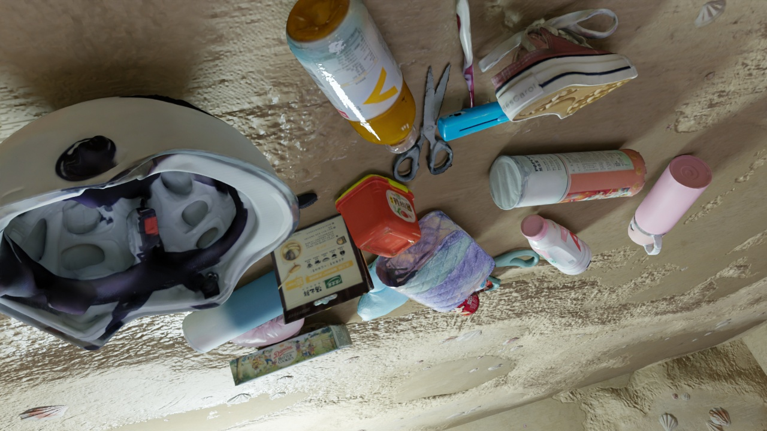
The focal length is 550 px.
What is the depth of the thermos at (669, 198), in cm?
92.9
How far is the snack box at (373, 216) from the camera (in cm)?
68.3
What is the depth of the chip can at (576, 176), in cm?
74.6
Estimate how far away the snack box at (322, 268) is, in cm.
70.3
